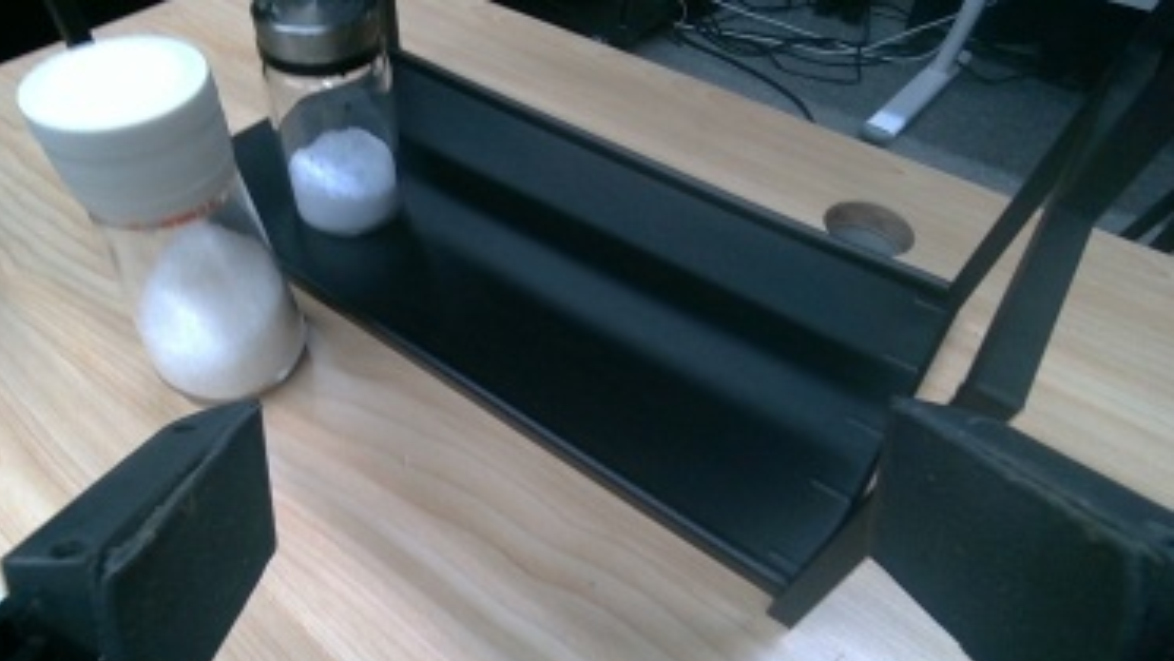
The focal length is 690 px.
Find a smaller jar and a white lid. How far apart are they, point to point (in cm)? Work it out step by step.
Smaller jar: at (318, 36), depth ≈ 28.2 cm
White lid: at (118, 99), depth ≈ 20.5 cm
Gap across the image ≈ 7.0 cm
Depth gap = 28.2 - 20.5 = 7.7 cm
Distance = √(gap across the image² + depth gap²) = √(7.0² + 7.7²) = 10.4 cm
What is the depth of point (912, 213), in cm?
40.3
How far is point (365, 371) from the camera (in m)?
0.316
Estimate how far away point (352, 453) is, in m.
0.287
